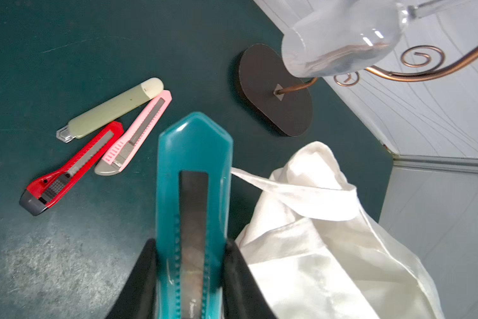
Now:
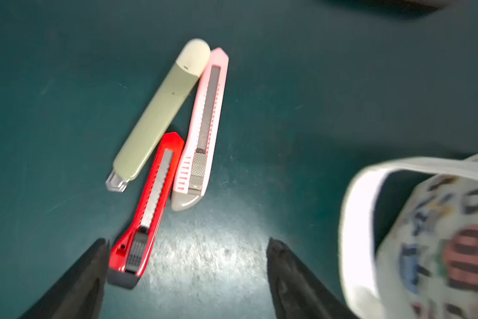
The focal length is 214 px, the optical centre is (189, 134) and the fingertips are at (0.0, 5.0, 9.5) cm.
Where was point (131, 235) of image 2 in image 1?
[56, 175]
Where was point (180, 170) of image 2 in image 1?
[112, 148]
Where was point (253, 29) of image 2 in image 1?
[191, 92]
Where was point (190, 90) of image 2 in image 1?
[141, 104]
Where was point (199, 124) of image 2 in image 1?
[138, 127]
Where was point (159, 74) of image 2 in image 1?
[126, 85]
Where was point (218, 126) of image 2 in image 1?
[148, 134]
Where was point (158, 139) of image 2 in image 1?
[108, 121]
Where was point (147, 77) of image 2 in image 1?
[118, 82]
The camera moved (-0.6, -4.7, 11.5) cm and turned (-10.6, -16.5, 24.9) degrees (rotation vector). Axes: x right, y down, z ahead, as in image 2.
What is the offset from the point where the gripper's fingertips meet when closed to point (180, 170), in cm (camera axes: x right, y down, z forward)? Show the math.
Same point in image 1: (112, 148)
Lens distortion: small
Corrected for the turn = (112, 148) rotated by (10.6, 16.5, -24.9) degrees = (179, 126)
Shift in y = 126 - 170 = -44 px
Pixels from centre = 126 - 134 = -8 px
Depth = (focal length * move down - pixels from centre * move ahead) / shift = (214 * (-4.7) - (-8) * 11.5) / (-44) = (-1005.8 - (-92)) / (-44) = -913.8 / (-44) = 20.8 cm
Right of the camera: about -0.9 cm
Down from the camera: about 3.3 cm
From the fingertips = (right, down, depth) - fingertips = (-0.9, 3.3, 20.8) - (0.0, 5.0, 9.5) = (-0.9, -1.7, 11.3) cm
Would closing now pinch that exact spot? no
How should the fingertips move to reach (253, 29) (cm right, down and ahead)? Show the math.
Same point in image 1: (191, 92)
Lens distortion: small, but non-square pixels can throw off triangulation
Depth: about 22.8 cm
Right of the camera: about 6.8 cm
Down from the camera: about -10.5 cm
From the fingertips = (right, down, depth) - fingertips = (6.8, -10.5, 22.8) - (0.0, 5.0, 9.5) = (6.8, -15.5, 13.3) cm
Would closing now pinch that exact spot? no
